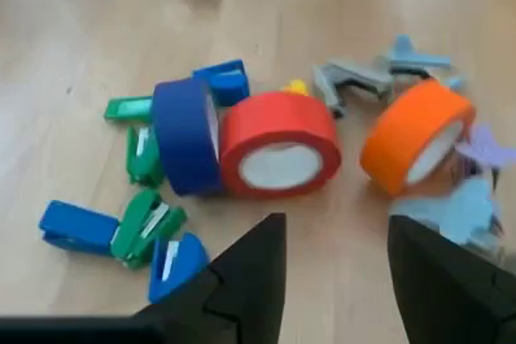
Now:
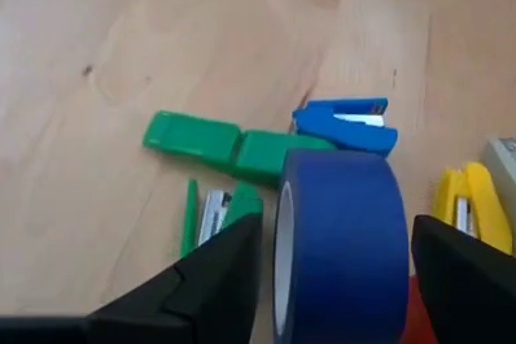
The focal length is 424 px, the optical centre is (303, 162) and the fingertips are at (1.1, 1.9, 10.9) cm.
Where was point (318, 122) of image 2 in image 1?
[200, 80]
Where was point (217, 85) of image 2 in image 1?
[146, 78]
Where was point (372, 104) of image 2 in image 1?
[234, 64]
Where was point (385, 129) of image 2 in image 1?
[239, 74]
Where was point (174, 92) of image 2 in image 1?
[120, 89]
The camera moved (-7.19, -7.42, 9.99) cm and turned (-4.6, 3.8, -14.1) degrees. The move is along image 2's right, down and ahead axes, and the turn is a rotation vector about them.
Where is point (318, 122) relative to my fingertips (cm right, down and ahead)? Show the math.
Match in image 1: (200, 80)
Lens distortion: small
With the camera's turn undone = (200, 80) rotated by (4.6, -3.8, 14.1) degrees = (196, 15)
Parallax in x = 196 - 318 = -122 px
Pixels from centre = 196 - 303 = -107 px
Depth = (focal length × move right - pixels from centre × move ahead) / parallax = (424 × (-7.19) - (-107) × 9.99) / (-122) = (-3048.56 - (-1068.93)) / (-122) = -1979.63 / (-122) = 16.2 cm
Right of the camera = (x - centre x) × depth / focal length = (318 - 303) × 16.2 / 424 = 0.6 cm
Down from the camera = (y - centre y) × depth / focal length = (122 - 162) × 16.2 / 424 = -1.5 cm
Offset = (right, down, depth) - fingertips = (0.6, -1.5, 16.2) - (1.1, 1.9, 10.9) = (-0.5, -3.4, 5.3) cm
Is that point where the fingertips would close? no
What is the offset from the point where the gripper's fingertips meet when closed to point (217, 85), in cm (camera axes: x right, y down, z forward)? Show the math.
Match in image 1: (146, 78)
Lens distortion: small
With the camera's turn undone = (146, 78) rotated by (4.6, -3.8, 14.1) degrees = (140, -2)
Parallax in y = -2 - 85 = -87 px
Pixels from centre = -2 - 162 = -164 px
Depth = (focal length × move down - pixels from centre × move ahead) / parallax = (424 × (-7.42) - (-164) × 9.99) / (-87) = (-3146.08 - (-1638.36)) / (-87) = -1507.72 / (-87) = 17.3 cm
Right of the camera = (x - centre x) × depth / focal length = (217 - 303) × 17.3 / 424 = -3.5 cm
Down from the camera = (y - centre y) × depth / focal length = (85 - 162) × 17.3 / 424 = -3.1 cm
Offset = (right, down, depth) - fingertips = (-3.5, -3.1, 17.3) - (1.1, 1.9, 10.9) = (-4.6, -5.0, 6.4) cm
Is that point where the fingertips would close? no
